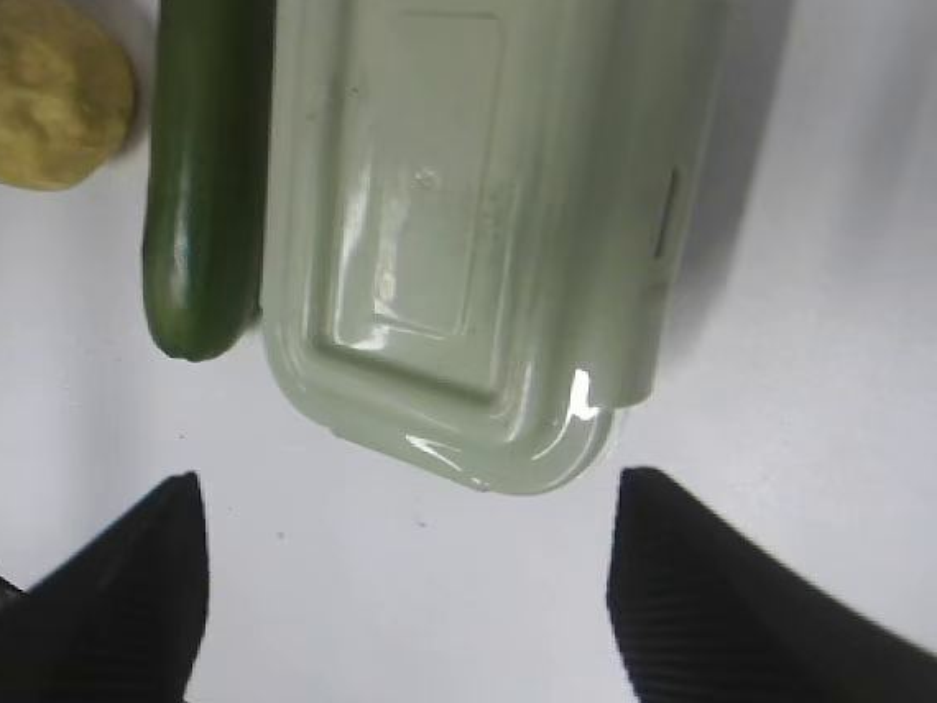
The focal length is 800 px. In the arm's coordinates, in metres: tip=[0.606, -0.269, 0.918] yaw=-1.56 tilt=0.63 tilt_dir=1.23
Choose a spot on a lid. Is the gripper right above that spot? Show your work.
Lid: pixel (485, 153)
Going straight down, the gripper lands at: (573, 416)
Offset right in the image ≈ -0.021 m
Offset up in the image ≈ 0.056 m
Image right, in the arm's axes = (cos(yaw), sin(yaw)) = (cos(-1.56), sin(-1.56)) = (0.011, -1.000)
Image up, in the arm's axes = (-sin(yaw), cos(yaw)) = (1.000, 0.011)
Move = offset right · image right + offset up · image up = -0.021 · (0.011, -1.000) + 0.056 · (1.000, 0.011) = (0.056, 0.022) m
New position = tip + move = (0.606, -0.269) + (0.056, 0.022) = (0.662, -0.247) m
Distance to move = √(0.056² + 0.022²) = 0.060 m
Lined up (within 0.02 m)? 0.060 ≥ 0.02, so no
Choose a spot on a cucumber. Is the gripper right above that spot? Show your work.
Cucumber: pixel (207, 186)
Going straight down, the gripper lands at: (573, 416)
Offset right in the image ≈ -0.130 m
Offset up in the image ≈ 0.048 m
Image right, in the arm's axes = (cos(yaw), sin(yaw)) = (cos(-1.56), sin(-1.56)) = (0.011, -1.000)
Image up, in the arm's axes = (-sin(yaw), cos(yaw)) = (1.000, 0.011)
Move = offset right · image right + offset up · image up = -0.130 · (0.011, -1.000) + 0.048 · (1.000, 0.011) = (0.047, 0.131) m
New position = tip + move = (0.606, -0.269) + (0.047, 0.131) = (0.653, -0.138) m
Distance to move = √(0.047² + 0.131²) = 0.139 m
Lined up (within 0.02 m)? 0.139 ≥ 0.02, so no
